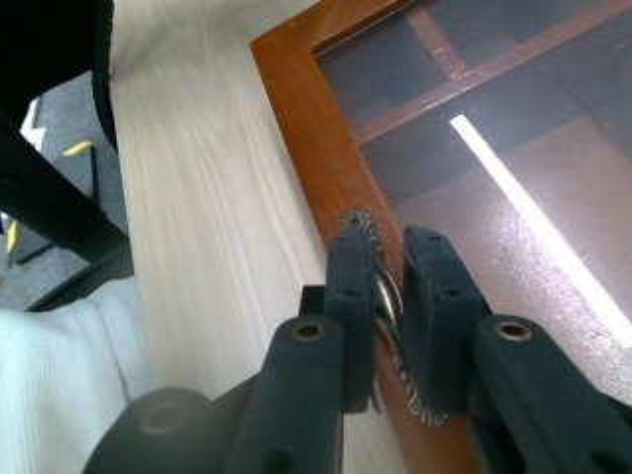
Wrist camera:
How far does the camera sit from the point at <87, 271>?
[A] 489 millimetres [B] 969 millimetres
A

Find the real distance, not the image one, between the point at <283, 230> and the point at <95, 247>.
[A] 221 millimetres [B] 370 millimetres [C] 132 millimetres
B

Would the point at <68, 137> be more than 2000 millimetres from the camera in this shot?
[A] No [B] Yes
A

what depth is the point at <283, 230> at
[A] 90 millimetres [B] 139 millimetres [C] 214 millimetres
C

Work out how far the point at <113, 190> is from the camera's viewpoint.
[A] 2792 millimetres [B] 1481 millimetres [C] 786 millimetres [D] 417 millimetres
B

